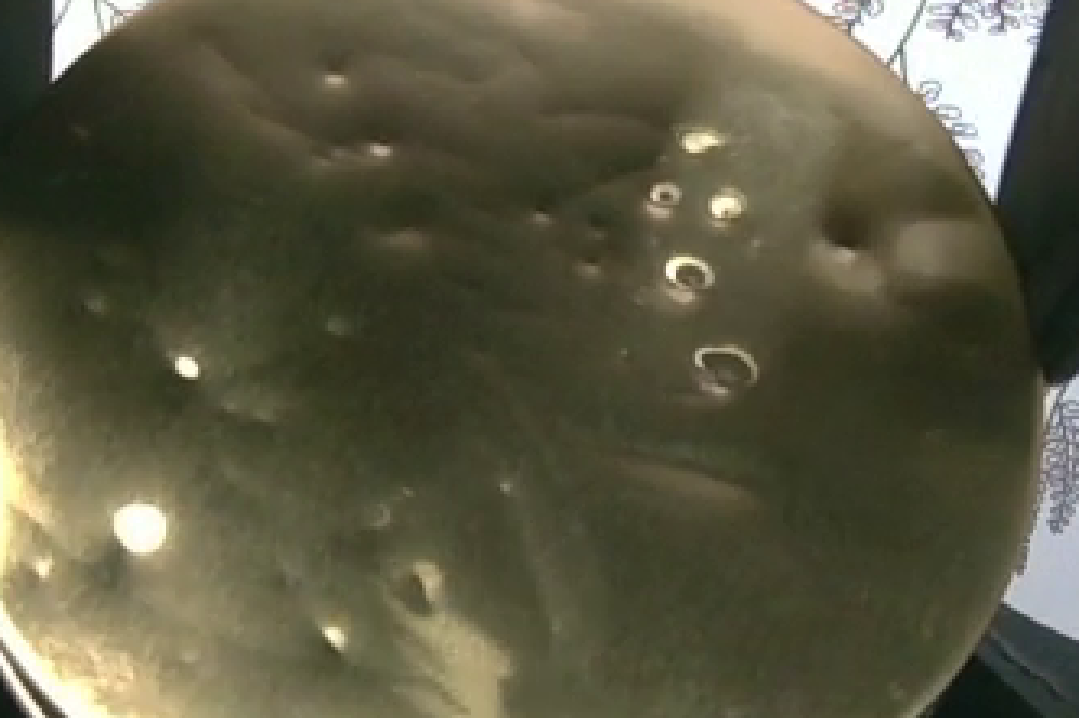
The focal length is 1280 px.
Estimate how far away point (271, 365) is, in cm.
9.0
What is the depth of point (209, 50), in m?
0.10
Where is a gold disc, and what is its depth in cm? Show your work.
Location: (482, 417)
Edges: (5, 459), (1022, 300)
Size in the image = sqrt((1022 - 5)**2 + (459 - 300)**2) = 1029 px
True size ~ 7.4 cm
Depth = focal length * true size / size in the image = 1280 * 7.4 / 1029 = 9.2 cm
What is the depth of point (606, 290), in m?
0.09
